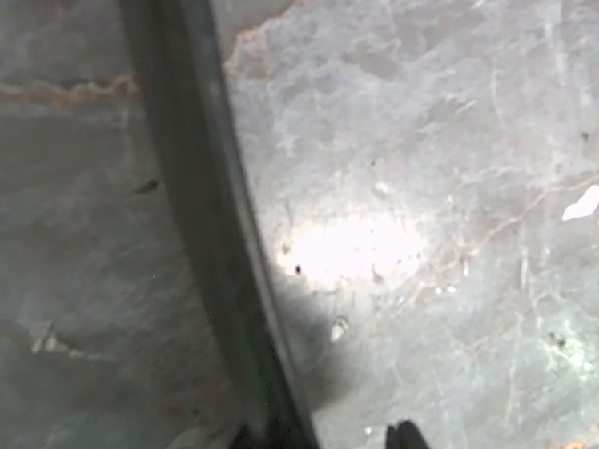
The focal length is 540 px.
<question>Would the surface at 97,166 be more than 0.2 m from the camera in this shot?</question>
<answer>no</answer>
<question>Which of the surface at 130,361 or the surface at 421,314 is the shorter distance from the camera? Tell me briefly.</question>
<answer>The nearer one is the surface at 130,361.</answer>
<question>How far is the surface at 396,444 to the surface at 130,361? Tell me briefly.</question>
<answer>~0.044 m</answer>
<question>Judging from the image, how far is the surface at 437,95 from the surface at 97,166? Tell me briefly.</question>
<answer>0.059 m</answer>
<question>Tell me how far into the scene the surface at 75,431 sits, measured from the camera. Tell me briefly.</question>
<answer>Close to 0.092 m.</answer>
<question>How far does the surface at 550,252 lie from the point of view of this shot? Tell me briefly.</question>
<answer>I'd estimate 0.122 m.</answer>
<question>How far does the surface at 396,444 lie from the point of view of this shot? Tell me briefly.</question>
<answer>I'd estimate 0.089 m.</answer>
